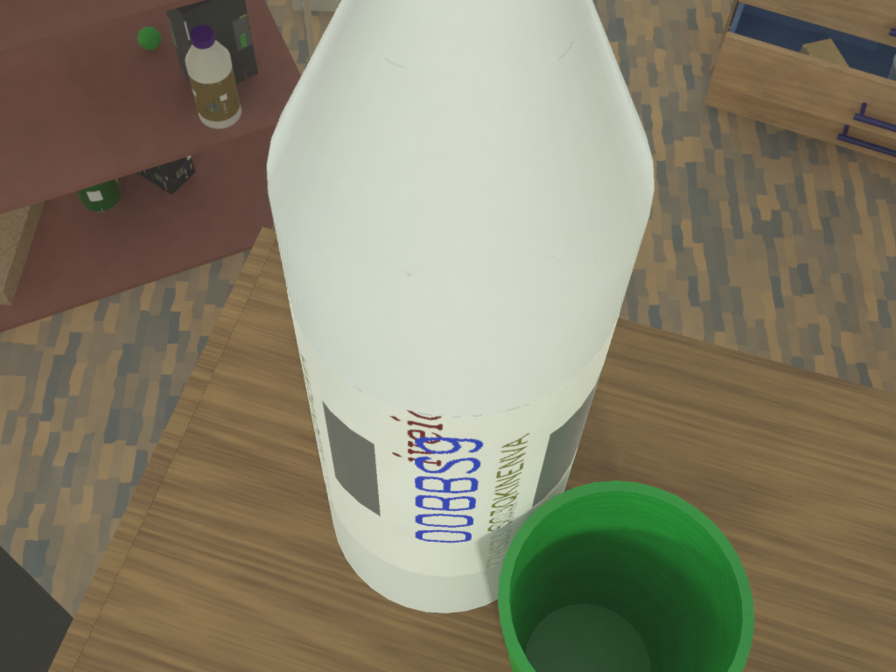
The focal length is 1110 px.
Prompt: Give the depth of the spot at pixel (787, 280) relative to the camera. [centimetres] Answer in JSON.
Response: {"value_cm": 176.8}

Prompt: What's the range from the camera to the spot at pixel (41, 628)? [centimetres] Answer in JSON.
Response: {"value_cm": 117.1}

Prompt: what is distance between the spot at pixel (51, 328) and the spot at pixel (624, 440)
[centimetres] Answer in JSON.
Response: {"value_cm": 146.4}

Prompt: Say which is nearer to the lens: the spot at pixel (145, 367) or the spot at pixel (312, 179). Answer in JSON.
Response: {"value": "spot at pixel (312, 179)"}

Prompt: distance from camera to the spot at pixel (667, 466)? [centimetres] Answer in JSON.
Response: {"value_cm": 38.8}

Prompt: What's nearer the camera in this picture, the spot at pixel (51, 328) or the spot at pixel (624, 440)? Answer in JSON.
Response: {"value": "spot at pixel (624, 440)"}

